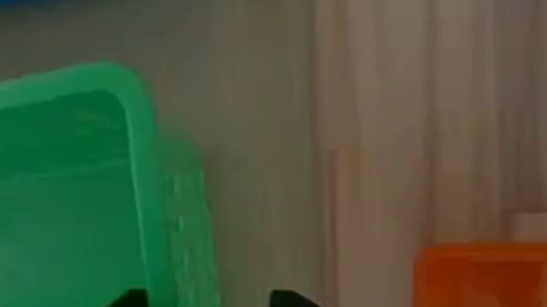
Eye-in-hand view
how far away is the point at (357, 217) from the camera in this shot 27.1 centimeters
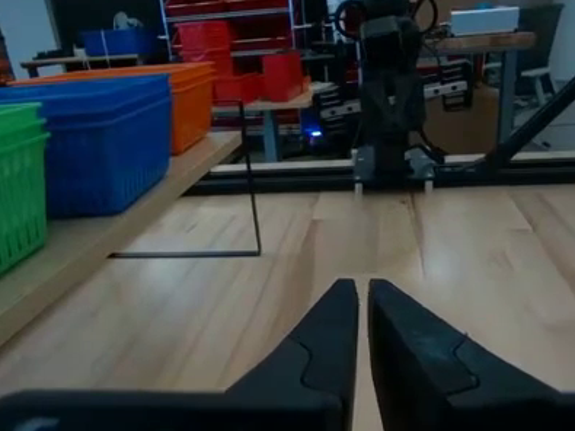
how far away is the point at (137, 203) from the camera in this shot 31.4 centimeters
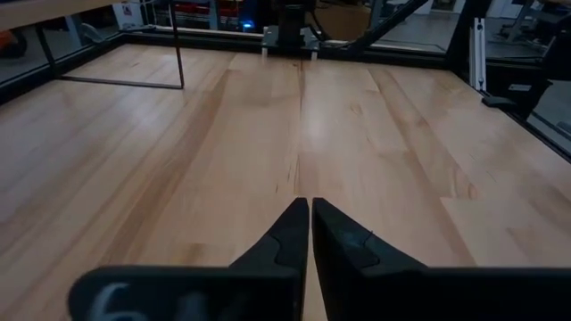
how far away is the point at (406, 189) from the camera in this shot 28.4 centimeters
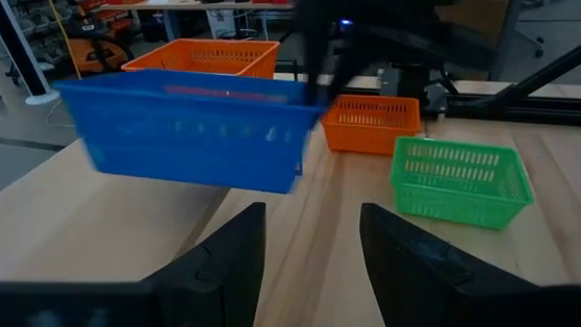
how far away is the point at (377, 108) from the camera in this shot 59.7 centimeters
